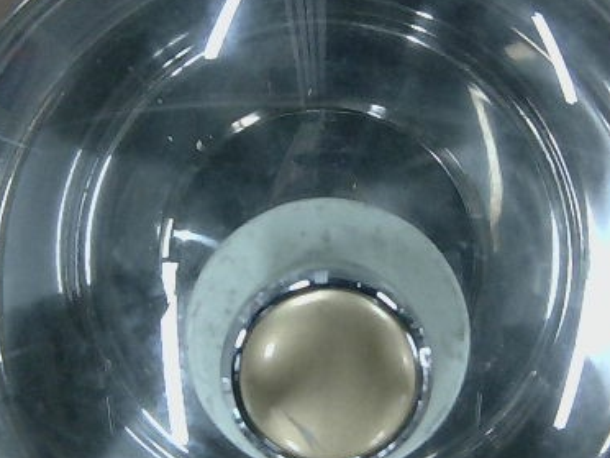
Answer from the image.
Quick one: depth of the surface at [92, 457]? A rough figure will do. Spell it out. twenty-six centimetres
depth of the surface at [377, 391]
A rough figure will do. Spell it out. sixteen centimetres
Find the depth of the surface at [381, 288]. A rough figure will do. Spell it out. sixteen centimetres
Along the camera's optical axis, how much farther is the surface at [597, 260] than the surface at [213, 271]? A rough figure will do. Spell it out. six centimetres
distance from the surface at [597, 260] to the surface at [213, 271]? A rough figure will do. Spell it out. thirteen centimetres
